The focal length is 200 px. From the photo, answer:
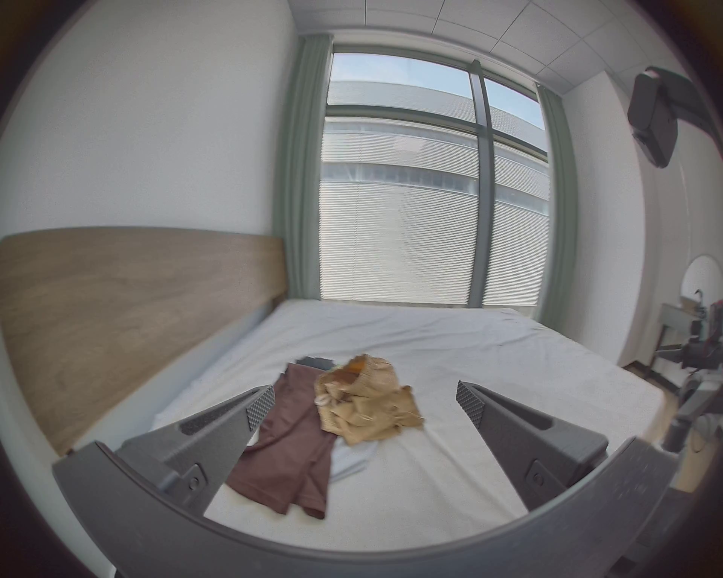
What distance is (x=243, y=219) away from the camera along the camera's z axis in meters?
0.914

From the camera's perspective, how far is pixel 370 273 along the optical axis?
1.592 m

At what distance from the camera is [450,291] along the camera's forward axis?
165.9cm

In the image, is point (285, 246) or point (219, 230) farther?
point (285, 246)

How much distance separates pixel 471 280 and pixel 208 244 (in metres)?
1.888

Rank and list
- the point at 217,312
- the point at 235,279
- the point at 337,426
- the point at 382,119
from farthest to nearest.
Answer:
the point at 382,119 → the point at 235,279 → the point at 217,312 → the point at 337,426

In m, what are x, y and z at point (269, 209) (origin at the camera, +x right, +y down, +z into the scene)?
(-0.650, -0.572, 1.255)

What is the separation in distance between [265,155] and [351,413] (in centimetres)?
146.9

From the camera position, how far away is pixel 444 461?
1.066 feet

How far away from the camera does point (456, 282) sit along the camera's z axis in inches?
64.83

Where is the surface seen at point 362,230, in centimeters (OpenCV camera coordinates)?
(1.3, -47.1, 152.7)

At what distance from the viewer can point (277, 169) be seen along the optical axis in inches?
48.77

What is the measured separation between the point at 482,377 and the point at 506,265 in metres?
1.358

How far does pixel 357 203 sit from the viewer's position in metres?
1.486

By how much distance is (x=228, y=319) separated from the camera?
72.2 centimetres

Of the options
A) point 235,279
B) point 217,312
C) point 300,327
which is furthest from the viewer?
point 300,327

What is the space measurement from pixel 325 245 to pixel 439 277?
100.4 centimetres

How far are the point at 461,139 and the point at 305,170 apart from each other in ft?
4.665

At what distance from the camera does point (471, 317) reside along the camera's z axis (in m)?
1.298

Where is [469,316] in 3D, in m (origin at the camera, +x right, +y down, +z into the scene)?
(0.792, 0.198, 1.312)

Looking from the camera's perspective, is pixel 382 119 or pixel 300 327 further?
pixel 382 119

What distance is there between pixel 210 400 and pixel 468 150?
7.643 ft

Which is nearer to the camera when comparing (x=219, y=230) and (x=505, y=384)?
(x=505, y=384)
